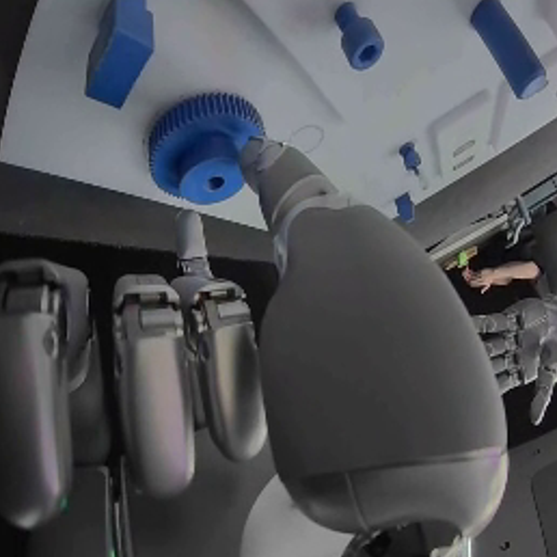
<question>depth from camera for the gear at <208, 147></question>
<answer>roughly 121 mm</answer>
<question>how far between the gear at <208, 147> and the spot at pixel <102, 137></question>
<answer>roughly 50 mm</answer>
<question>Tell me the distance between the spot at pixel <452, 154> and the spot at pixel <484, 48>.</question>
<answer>roughly 111 mm</answer>
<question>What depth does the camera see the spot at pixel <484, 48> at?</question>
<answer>roughly 125 mm</answer>
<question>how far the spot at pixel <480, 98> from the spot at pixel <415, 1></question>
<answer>roughly 128 mm</answer>
